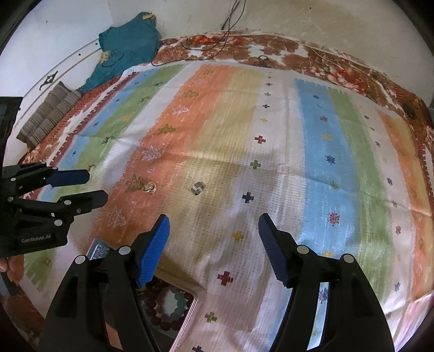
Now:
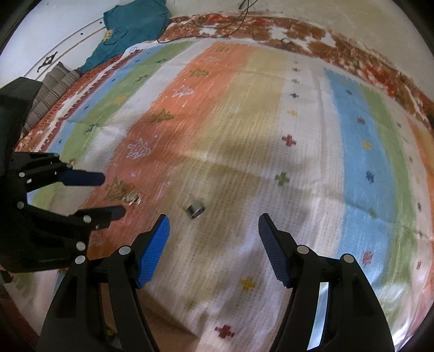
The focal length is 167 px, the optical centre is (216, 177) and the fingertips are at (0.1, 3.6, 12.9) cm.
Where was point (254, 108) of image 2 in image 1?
[234, 120]
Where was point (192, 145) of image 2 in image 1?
[191, 149]
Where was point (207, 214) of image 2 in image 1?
[205, 191]
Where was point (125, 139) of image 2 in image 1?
[139, 147]
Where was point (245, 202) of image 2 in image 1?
[231, 181]
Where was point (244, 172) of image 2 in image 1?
[229, 162]
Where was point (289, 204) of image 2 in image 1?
[260, 180]
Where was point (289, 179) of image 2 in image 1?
[260, 164]
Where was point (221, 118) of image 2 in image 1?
[211, 129]
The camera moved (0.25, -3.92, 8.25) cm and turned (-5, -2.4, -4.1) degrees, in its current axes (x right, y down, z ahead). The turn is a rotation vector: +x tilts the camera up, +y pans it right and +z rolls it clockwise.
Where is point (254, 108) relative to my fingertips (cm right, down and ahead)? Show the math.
In image 1: (234, 120)
Lens distortion: small
Without the rotation = (234, 120) rotated by (5, 2.4, 4.1) degrees = (247, 105)
Disparity in x = 247 - 254 = -7 px, too small to triangulate
Estimated depth ≈ 23.1 cm
Right of the camera ≈ 5.6 cm
Down from the camera ≈ -10.3 cm
From the fingertips = (right, down, depth) - fingertips = (5.6, -10.3, 23.1) - (0.1, 3.6, 12.9) = (5.5, -13.9, 10.2) cm
Between the fingers? no
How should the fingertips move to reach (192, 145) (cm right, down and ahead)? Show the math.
In image 1: (191, 149)
Lens distortion: small
Without the rotation = (191, 149) rotated by (5, 2.4, 4.1) degrees = (200, 132)
Disparity in y = 132 - 145 = -13 px
Pixels from centre = 132 - 177 = -45 px
Depth = (focal length * move down - pixels from centre * move ahead) / disparity = (167 * (-3.92) - (-45) * 8.25) / (-13) = (-654.64 - (-371.25)) / (-13) = -283.39 / (-13) = 21.8 cm
Right of the camera = (x - centre x) * depth / focal length = (192 - 216) * 21.8 / 167 = -3.1 cm
Down from the camera = (y - centre y) * depth / focal length = (145 - 177) * 21.8 / 167 = -4.2 cm
From the fingertips = (right, down, depth) - fingertips = (-3.1, -4.2, 21.8) - (0.1, 3.6, 12.9) = (-3.2, -7.8, 8.9) cm
Between the fingers? no
